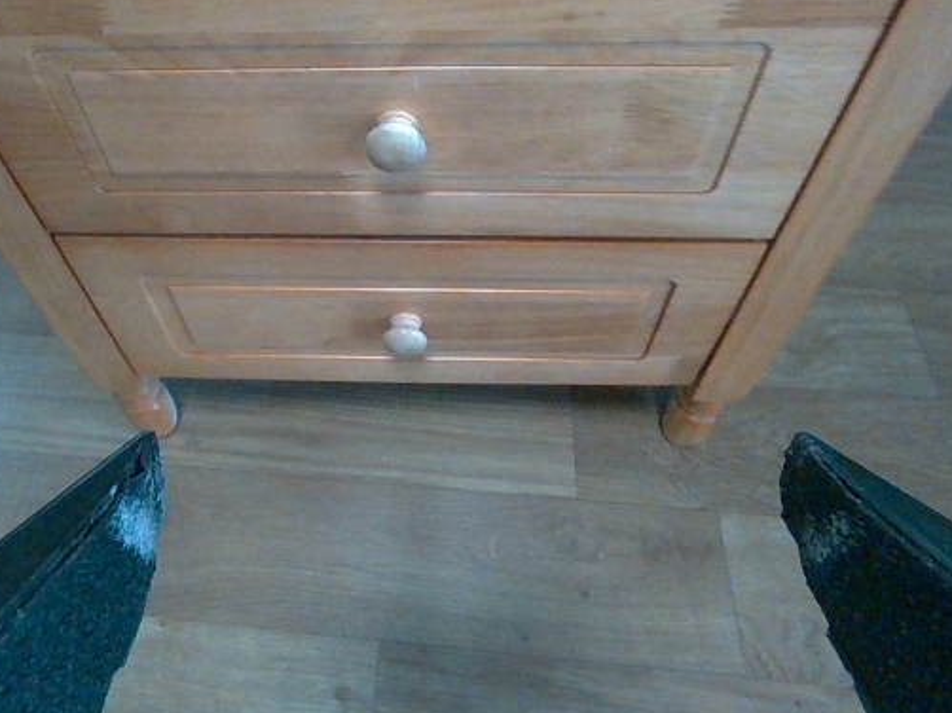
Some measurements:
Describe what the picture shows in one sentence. The lower part of a light wooden piece of furniture with drawers stands on a wood-look floor, with two dark gripper fingers at the lower left and right edges.
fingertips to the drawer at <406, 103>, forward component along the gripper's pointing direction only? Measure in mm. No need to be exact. 233 mm
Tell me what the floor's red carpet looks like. It isn't red carpet; the floor is brownish wood-look planks.
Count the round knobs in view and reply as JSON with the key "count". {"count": 2}
